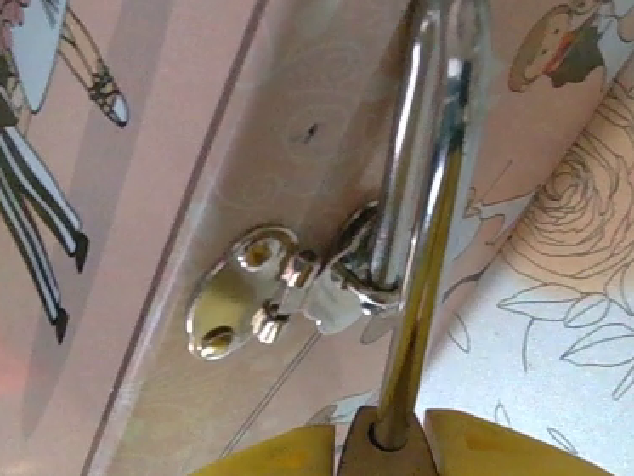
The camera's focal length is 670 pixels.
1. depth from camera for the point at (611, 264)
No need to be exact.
13cm from the camera.
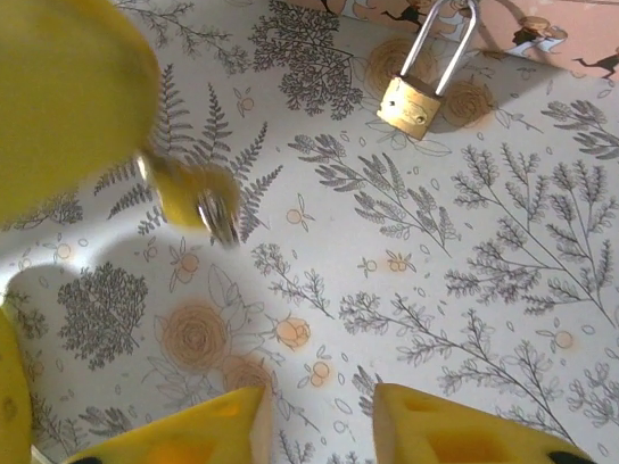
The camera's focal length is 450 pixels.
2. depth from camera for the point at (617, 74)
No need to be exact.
23cm from the camera.
